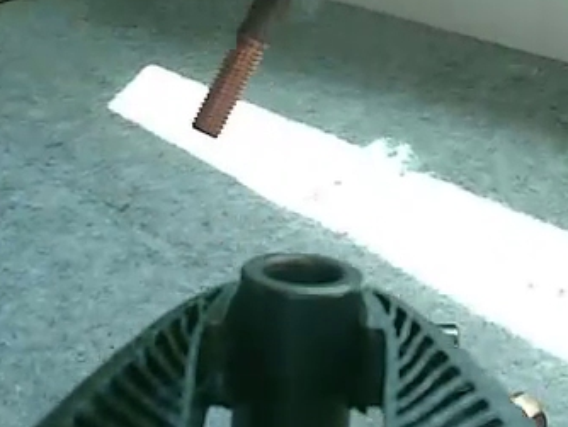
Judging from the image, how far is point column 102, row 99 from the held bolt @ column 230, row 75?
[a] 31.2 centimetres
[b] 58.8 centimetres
a
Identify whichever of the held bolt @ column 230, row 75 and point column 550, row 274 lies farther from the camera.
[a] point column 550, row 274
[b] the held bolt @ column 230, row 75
a
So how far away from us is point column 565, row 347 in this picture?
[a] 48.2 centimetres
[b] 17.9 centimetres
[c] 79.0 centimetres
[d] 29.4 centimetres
d
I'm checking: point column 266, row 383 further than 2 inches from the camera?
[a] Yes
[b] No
a
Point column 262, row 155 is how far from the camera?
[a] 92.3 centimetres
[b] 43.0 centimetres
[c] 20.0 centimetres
b
